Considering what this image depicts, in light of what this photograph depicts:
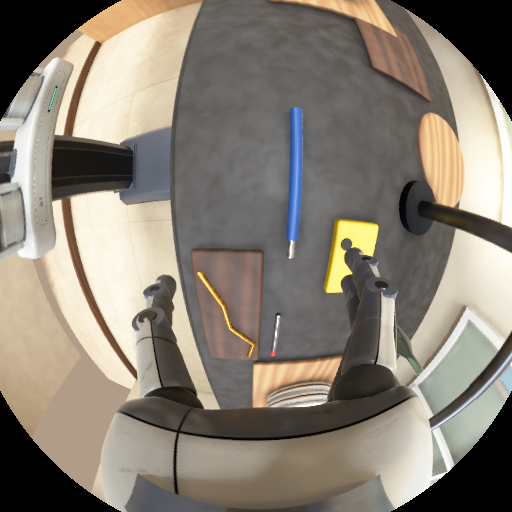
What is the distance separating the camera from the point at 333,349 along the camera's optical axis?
40.2 centimetres

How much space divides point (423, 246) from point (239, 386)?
69.1 cm

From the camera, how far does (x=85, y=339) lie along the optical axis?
1931 millimetres

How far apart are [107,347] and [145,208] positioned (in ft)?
8.67

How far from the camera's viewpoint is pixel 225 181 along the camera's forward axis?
25.9 centimetres

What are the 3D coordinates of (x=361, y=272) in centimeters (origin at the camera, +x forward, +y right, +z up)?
(8.5, 5.9, -0.9)

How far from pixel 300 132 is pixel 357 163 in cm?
11.7

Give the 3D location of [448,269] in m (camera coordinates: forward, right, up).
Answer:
(0.591, 1.178, -0.083)

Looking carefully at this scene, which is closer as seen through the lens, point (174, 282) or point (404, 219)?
point (174, 282)

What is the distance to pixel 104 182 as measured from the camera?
57.5cm

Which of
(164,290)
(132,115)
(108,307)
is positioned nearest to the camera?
(164,290)

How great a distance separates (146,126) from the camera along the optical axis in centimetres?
89.2

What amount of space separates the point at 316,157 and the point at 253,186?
0.381 ft

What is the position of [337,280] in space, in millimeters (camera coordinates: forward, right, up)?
(297, 151, -45)

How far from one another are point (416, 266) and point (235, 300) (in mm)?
452

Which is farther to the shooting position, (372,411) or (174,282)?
(174,282)

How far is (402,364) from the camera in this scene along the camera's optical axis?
0.84 m

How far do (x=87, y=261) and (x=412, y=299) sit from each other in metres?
2.54

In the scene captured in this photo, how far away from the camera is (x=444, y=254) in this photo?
29.7cm

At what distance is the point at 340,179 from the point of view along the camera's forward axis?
0.25 meters

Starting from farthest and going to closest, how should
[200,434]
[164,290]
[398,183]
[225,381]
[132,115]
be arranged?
[132,115] > [225,381] > [398,183] > [164,290] > [200,434]

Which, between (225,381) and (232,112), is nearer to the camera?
(232,112)

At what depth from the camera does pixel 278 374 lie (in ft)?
1.34
